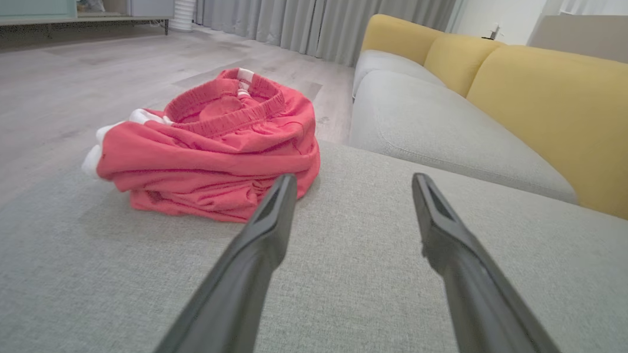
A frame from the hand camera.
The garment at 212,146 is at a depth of 24.3 centimeters.
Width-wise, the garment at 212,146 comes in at 19.4 centimeters.
